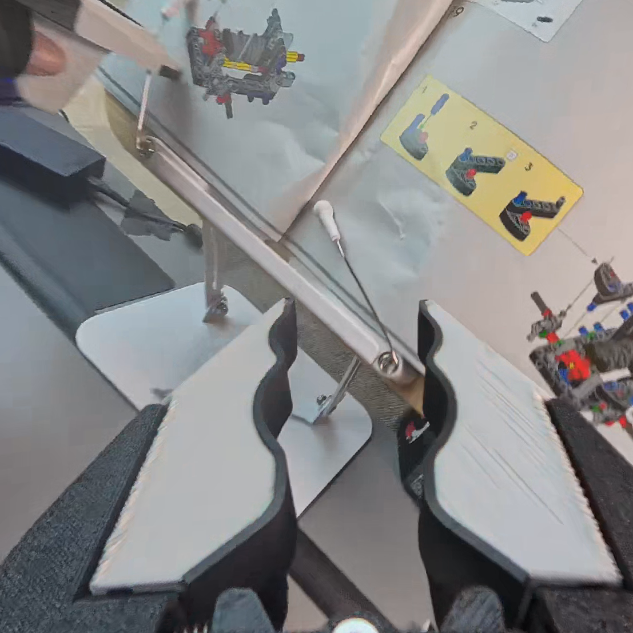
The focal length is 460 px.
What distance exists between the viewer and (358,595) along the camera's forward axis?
0.306 metres

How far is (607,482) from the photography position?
7.0 centimetres

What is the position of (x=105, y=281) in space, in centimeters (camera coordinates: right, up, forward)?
(-18.1, 2.7, 42.9)

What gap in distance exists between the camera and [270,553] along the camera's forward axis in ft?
0.228

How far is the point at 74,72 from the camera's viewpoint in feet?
0.831

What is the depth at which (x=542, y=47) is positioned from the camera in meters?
0.218

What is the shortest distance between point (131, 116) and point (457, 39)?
200mm

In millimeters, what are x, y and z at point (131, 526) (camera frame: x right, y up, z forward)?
(-27, -32, 70)

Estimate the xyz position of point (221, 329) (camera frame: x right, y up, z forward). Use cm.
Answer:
(-8.4, -1.5, 43.5)

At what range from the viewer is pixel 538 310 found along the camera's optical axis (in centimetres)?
21.8

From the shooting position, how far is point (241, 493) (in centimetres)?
7.4

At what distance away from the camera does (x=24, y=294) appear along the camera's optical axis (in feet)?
1.261

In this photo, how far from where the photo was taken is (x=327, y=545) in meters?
0.325
